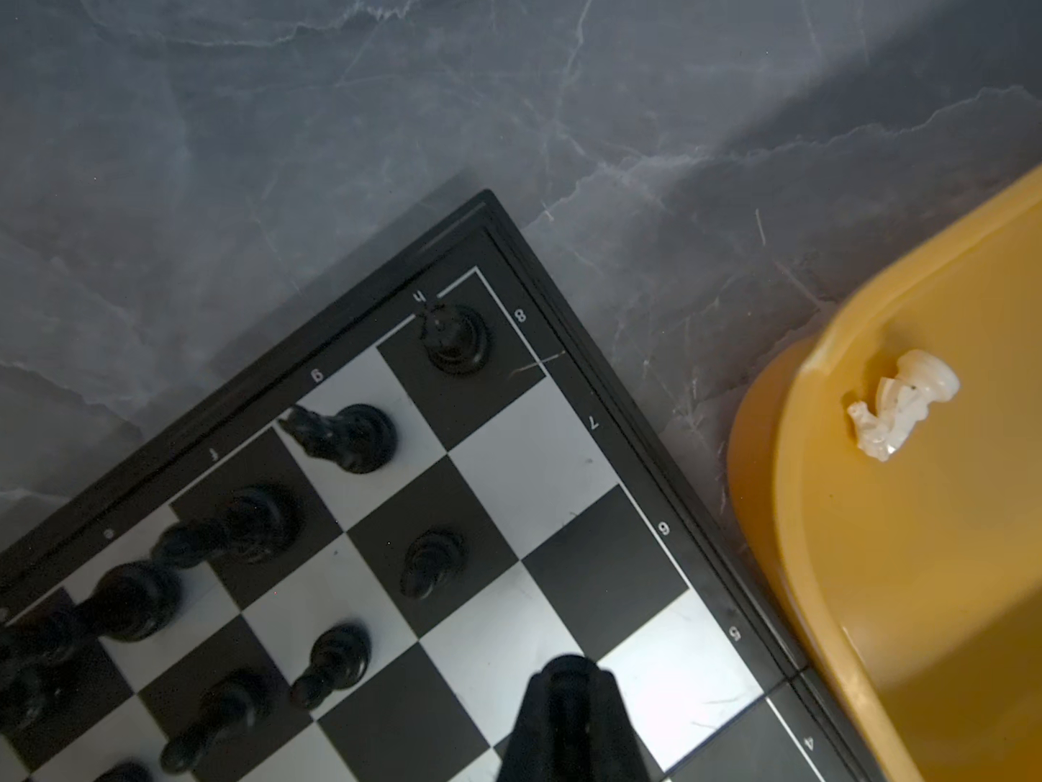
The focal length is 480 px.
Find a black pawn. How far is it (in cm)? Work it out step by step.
Location: (337, 667)
Edge pixels: (310, 657), (358, 682)
Apparent size = sqrt((358 - 310)^2 + (682 - 657)^2) = 54 px
Real size ≈ 1.4 cm
Distance = focal length * real size / apparent size = 480 * 1.4 / 54 = 12.4 cm
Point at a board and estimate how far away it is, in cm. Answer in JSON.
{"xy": [529, 460], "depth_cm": 13.9}
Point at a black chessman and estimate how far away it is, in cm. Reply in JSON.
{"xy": [352, 439], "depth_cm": 12.1}
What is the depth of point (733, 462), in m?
0.142
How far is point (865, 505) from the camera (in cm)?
15.8
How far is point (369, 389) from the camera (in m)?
0.138
